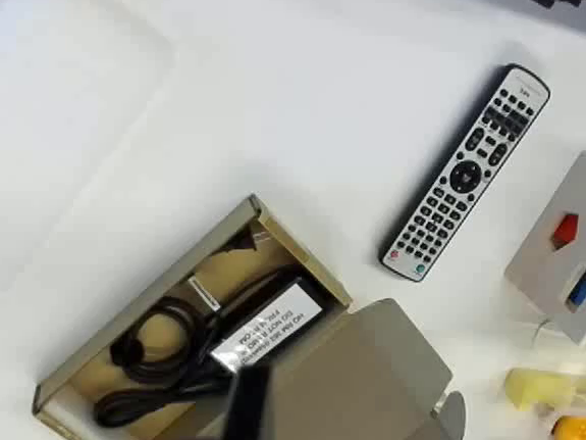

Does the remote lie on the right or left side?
right
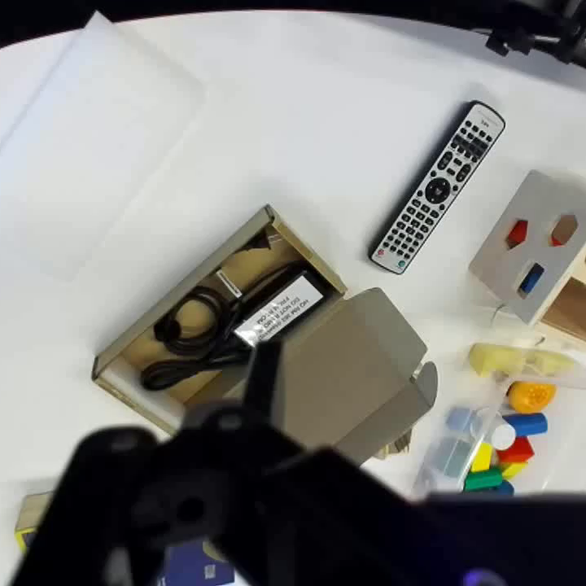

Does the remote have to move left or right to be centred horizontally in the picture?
left
